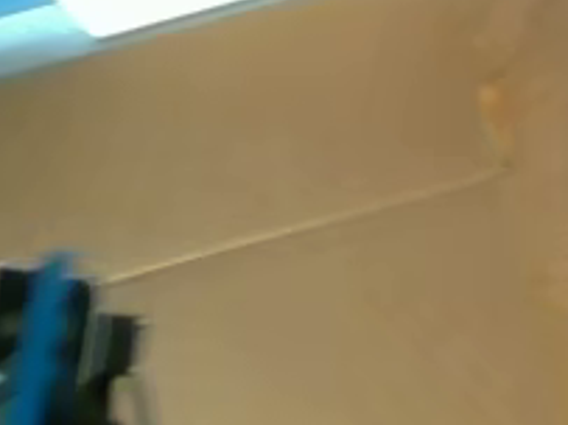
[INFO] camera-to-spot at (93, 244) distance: 87.5 cm
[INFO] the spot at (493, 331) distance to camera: 85.3 cm
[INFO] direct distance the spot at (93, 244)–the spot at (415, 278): 30.8 cm
